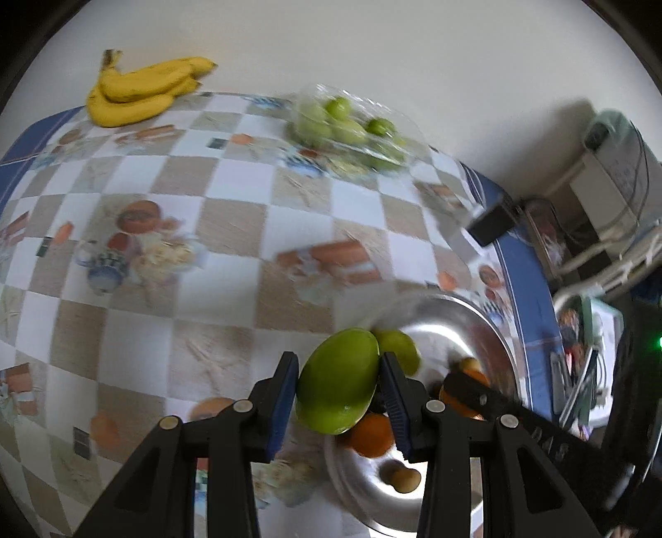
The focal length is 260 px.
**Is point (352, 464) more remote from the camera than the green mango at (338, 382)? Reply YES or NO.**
YES.

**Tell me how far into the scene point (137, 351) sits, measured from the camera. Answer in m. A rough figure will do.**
0.15 meters.

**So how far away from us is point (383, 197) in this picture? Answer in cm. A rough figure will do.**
31 centimeters.

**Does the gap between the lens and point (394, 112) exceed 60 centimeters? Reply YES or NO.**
NO.

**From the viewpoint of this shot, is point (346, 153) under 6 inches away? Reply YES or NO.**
NO.

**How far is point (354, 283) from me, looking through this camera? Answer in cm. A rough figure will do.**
24 centimeters.

